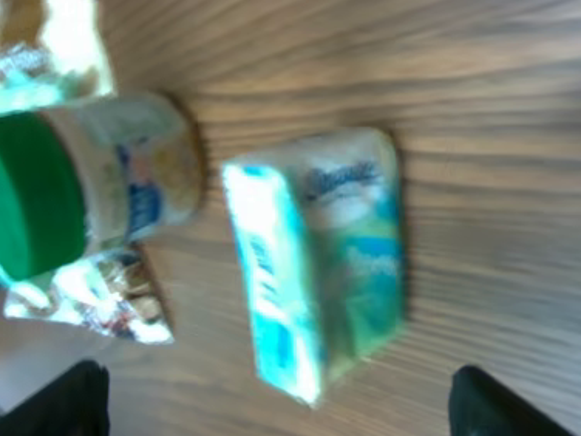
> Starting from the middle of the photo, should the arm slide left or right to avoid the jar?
Right
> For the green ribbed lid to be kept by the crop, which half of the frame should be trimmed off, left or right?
Right
